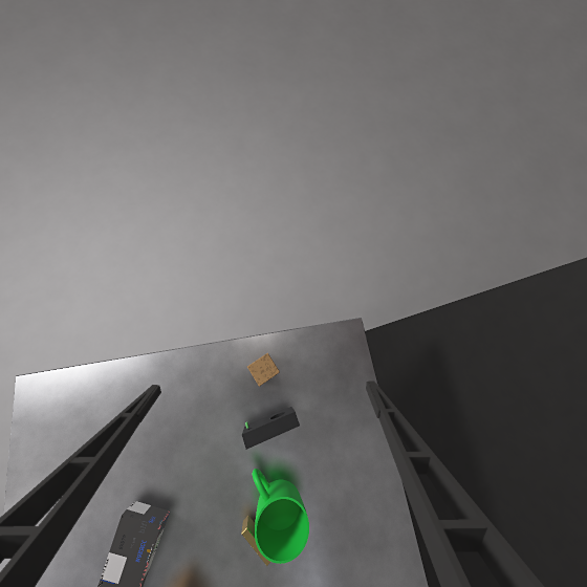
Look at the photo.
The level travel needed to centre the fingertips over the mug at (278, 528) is 0.221 m.
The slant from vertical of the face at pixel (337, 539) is 90 deg.
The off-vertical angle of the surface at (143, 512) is 0 deg.
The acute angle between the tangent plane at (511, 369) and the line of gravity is 0 deg.
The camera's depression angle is 73 deg.
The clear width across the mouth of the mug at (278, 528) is 0.074 m.
